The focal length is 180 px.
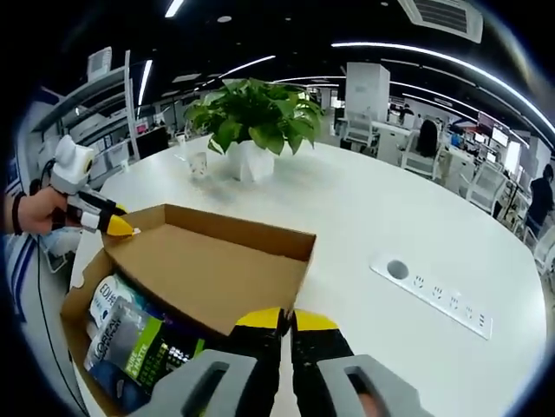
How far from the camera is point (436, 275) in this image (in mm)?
239

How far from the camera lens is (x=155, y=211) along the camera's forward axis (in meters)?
0.273

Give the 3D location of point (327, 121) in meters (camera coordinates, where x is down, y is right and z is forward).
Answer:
(-2.775, 1.096, 4.319)

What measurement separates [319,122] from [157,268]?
0.507 metres

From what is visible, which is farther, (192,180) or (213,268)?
(192,180)

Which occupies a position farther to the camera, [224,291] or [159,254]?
[159,254]

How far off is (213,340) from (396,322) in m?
0.222

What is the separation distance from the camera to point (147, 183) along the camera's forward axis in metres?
0.582

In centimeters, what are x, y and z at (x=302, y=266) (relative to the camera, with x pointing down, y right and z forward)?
(5.3, 1.9, 22.5)

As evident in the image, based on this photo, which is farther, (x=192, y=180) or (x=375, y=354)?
(x=192, y=180)

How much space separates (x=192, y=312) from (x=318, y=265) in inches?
7.77

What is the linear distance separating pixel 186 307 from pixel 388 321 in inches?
9.43

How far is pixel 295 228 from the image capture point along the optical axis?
1.152ft

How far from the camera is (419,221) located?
1.202 feet

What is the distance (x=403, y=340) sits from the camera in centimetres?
16.6

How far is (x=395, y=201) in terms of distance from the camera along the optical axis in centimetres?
44.1

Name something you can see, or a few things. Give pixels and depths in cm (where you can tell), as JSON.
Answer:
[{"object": "green-and-white pouch", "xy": [139, 343]}, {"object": "small cup", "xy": [198, 165], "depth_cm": 53.0}, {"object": "potted green plant", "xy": [251, 121], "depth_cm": 38.6}, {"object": "socket strip", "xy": [434, 294], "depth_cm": 21.0}, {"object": "brown cardboard shoe box", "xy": [74, 318]}]

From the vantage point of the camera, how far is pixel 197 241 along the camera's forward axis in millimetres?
251
